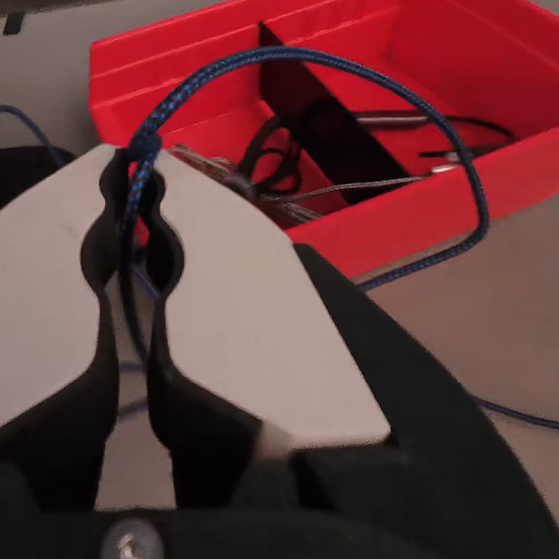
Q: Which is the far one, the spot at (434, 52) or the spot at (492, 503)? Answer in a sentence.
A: The spot at (434, 52) lies farther out.
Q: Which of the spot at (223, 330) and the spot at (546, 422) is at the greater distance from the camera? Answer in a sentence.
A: The spot at (546, 422) sits farther back.
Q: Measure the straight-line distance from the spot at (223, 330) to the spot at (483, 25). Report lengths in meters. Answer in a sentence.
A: They're about 0.415 meters apart.
